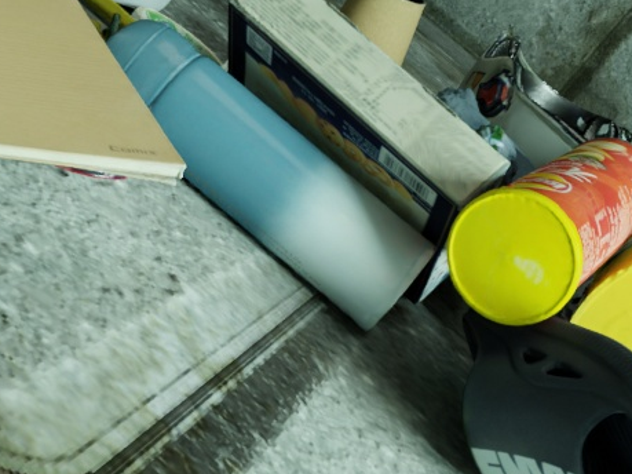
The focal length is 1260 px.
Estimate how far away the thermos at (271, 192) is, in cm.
72.3
